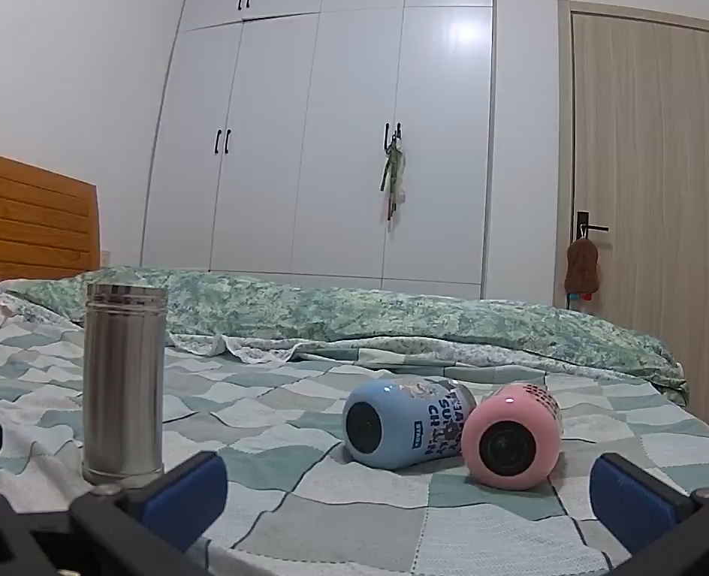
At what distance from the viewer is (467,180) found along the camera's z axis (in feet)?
7.803

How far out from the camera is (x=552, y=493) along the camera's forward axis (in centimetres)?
40.3

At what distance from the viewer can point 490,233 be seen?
234.2 centimetres

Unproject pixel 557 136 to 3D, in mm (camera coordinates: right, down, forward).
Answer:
(874, -677, 2284)

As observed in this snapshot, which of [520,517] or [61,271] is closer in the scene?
[520,517]

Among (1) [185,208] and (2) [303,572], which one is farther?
(1) [185,208]

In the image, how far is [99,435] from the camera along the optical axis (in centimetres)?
35.6

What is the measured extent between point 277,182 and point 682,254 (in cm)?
186.5

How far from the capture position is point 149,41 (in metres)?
2.646

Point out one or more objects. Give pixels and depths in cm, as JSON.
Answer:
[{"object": "pink cup", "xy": [511, 437], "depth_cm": 41.8}, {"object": "checked bedspread", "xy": [334, 527], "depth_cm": 32.7}, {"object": "rumpled green quilt", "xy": [409, 321], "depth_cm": 121.0}, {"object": "blue cup", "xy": [405, 426], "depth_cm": 46.1}, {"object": "door", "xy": [653, 204], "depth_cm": 215.9}, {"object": "wardrobe", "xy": [334, 114], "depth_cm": 255.7}]

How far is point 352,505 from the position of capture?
0.368 m

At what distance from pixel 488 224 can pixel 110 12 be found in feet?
6.777

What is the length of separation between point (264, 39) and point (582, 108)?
160.6cm

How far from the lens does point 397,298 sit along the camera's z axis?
4.284 feet

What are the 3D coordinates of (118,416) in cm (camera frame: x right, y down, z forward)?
(-16.4, 8.5, 35.6)

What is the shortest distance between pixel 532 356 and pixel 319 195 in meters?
1.652

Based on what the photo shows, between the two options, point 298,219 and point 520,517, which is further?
point 298,219

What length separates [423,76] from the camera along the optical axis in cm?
245.4
